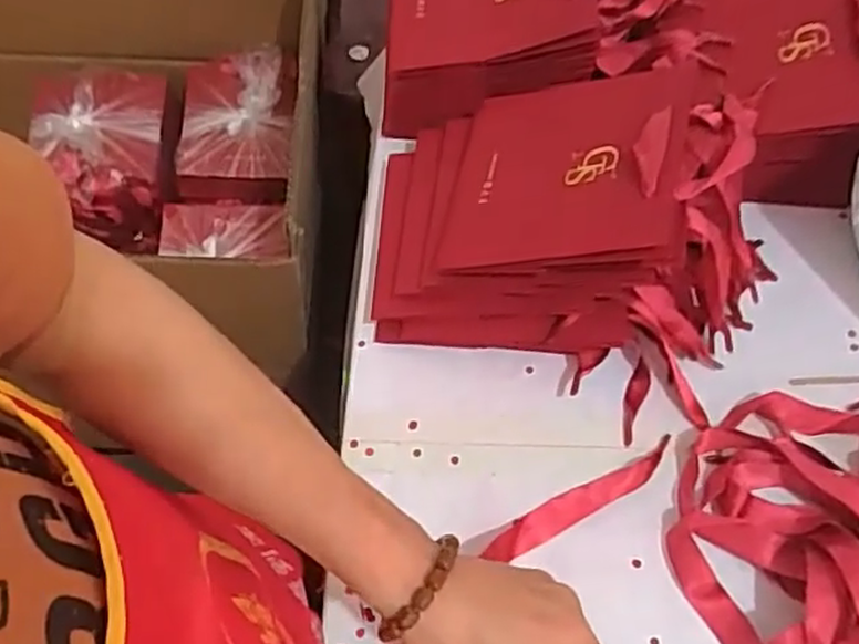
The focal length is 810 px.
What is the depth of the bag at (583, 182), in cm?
48.3
